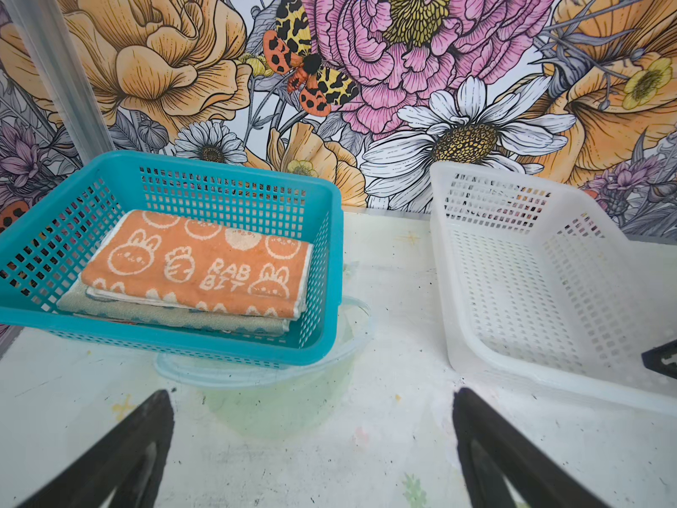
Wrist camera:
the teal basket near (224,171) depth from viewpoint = 0.400 m
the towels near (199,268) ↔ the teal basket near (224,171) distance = 0.140 m
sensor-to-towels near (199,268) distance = 0.349 m
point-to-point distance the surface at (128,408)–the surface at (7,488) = 0.096 m
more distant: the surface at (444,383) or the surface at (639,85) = the surface at (639,85)
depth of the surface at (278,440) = 0.292 m
